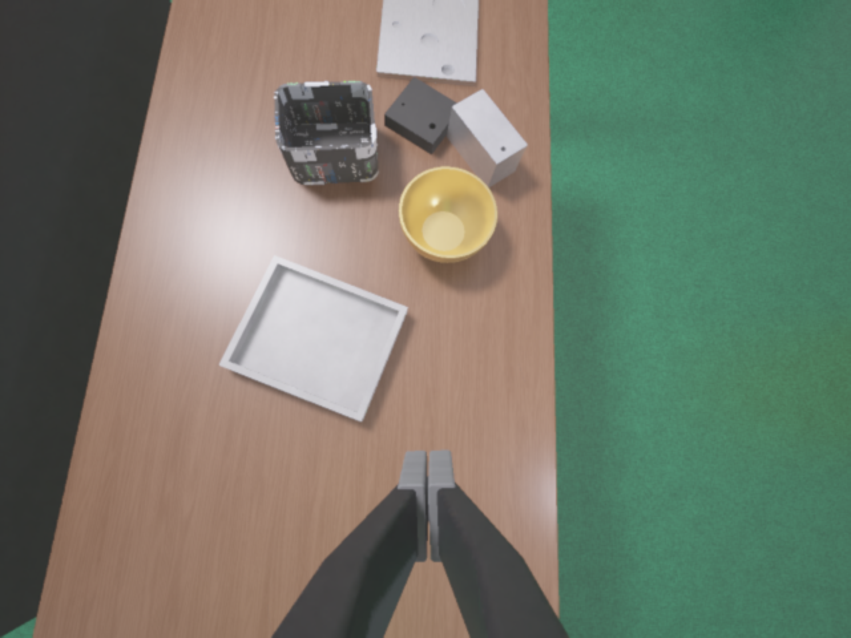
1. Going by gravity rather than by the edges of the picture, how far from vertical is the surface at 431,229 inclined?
90 deg
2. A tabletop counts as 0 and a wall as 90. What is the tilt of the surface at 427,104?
0 deg
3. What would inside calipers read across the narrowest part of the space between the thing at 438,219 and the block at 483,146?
3.1 centimetres
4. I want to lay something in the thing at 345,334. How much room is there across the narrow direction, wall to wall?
13.2 centimetres
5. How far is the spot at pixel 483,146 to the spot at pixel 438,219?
10.8 centimetres
